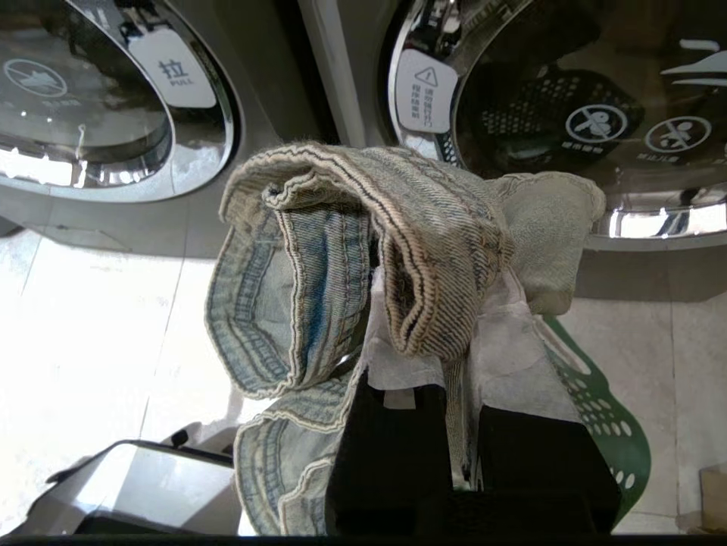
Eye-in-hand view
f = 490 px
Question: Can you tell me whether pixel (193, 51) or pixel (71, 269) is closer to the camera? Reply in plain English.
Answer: I'd say pixel (193, 51).

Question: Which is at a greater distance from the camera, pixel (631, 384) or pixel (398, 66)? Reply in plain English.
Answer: Pixel (631, 384) sits farther back.

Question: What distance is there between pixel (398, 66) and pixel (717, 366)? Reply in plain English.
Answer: Approximately 86.4 cm.

